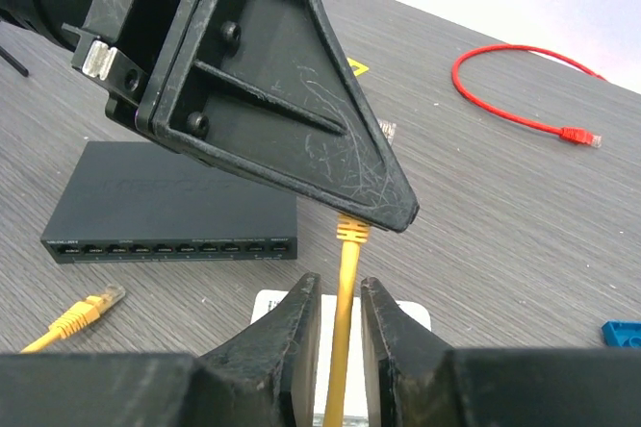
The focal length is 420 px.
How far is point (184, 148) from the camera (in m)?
0.13
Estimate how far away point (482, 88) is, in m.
0.48
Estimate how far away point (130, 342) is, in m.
0.24
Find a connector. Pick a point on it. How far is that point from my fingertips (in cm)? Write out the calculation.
Where the fingertips would meet: pixel (338, 286), depth ≈ 14.9 cm
Connector: pixel (577, 135), depth ≈ 41.4 cm
Forward = object depth − fingertip depth = 41.4 − 14.9 = 26.5 cm
Right of the fingertips ≈ 23.4 cm
Down from the fingertips ≈ -11.9 cm
Distance = √(forward² + right² + down²) = √(26.5² + 23.4² + (-11.9)²) = 37.3 cm
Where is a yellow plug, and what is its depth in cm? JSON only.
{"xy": [84, 313], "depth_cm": 23.9}
